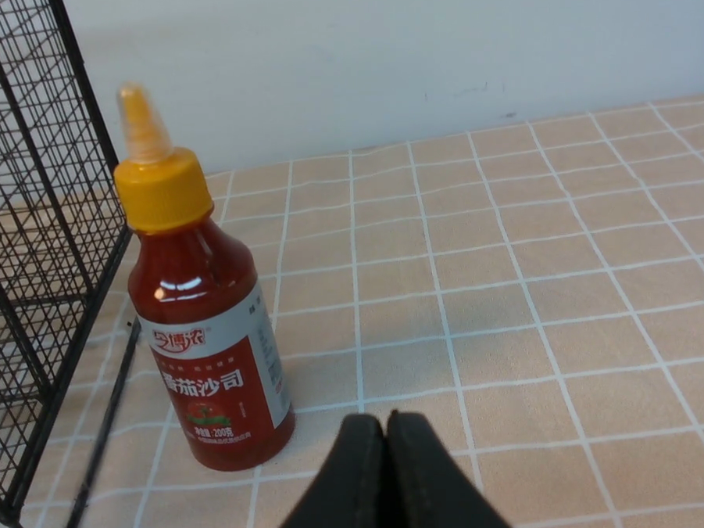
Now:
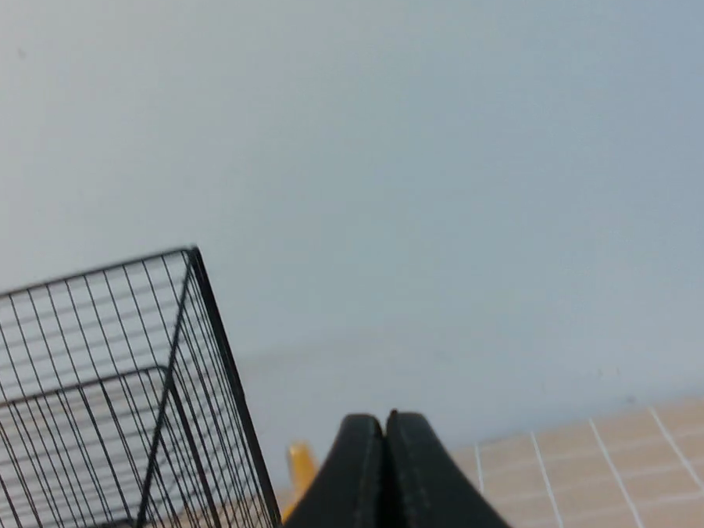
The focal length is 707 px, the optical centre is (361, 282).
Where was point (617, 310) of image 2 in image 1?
[514, 12]
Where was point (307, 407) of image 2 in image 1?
[167, 97]
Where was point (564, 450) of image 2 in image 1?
[438, 159]
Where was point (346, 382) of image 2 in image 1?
[212, 72]
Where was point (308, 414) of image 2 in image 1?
[168, 105]
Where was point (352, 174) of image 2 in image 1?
out of view
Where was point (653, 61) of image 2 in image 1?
out of view
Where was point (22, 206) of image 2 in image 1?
out of view
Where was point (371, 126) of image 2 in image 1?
out of view
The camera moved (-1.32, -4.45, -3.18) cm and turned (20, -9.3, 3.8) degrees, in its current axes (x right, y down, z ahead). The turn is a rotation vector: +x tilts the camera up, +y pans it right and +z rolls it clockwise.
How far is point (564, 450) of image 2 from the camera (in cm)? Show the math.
Match in image 1: (438, 159)
Lens distortion: small
Corrected for the turn = (438, 159) rotated by (-20, 9.3, -3.8) degrees = (558, 400)
Parallax in y = 400 − 450 = -50 px
Pixels from centre = 400 − 282 = 118 px
Depth = (focal length × move down − pixels from centre × move ahead) ÷ parallax = (707 × (-4.45) − 118 × (-3.18)) ÷ (-50) = (-3146.15 − (-375.24)) ÷ (-50) = -2770.91 ÷ (-50) = 55.4 cm
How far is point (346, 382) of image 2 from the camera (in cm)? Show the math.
Match in image 1: (212, 72)
Lens distortion: small
Corrected for the turn = (212, 72) rotated by (-20, 9.3, -3.8) degrees = (328, 333)
Parallax in y = 333 − 382 = -49 px
Pixels from centre = 333 − 282 = 51 px
Depth = (focal length × move down − pixels from centre × move ahead) ÷ parallax = (707 × (-4.45) − 51 × (-3.18)) ÷ (-49) = (-3146.15 − (-162.18)) ÷ (-49) = -2983.97 ÷ (-49) = 60.9 cm
